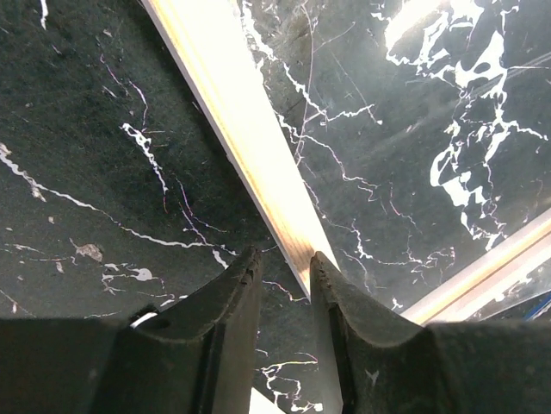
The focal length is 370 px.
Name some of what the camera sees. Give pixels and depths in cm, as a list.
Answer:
- rail (234, 113): 12.1 cm

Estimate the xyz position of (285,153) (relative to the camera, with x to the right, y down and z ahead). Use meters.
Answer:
(0.004, -0.020, 0.140)

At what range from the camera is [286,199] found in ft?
0.485

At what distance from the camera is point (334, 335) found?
7.6 cm

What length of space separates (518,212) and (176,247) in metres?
0.227

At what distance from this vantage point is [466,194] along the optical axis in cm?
20.7

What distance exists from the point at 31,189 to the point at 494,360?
0.411 ft

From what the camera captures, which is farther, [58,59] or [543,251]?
[543,251]

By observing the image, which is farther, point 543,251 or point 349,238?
point 543,251

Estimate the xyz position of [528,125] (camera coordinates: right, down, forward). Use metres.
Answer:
(0.139, -0.045, 0.198)

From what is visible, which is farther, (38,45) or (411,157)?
(411,157)

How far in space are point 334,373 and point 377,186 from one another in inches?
4.51

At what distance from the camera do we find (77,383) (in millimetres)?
31

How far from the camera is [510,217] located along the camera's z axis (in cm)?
24.4

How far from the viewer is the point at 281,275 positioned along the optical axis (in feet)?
0.587

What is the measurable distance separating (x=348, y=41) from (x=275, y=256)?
0.094m

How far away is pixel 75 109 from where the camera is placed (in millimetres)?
107

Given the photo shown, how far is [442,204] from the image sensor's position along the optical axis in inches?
7.99
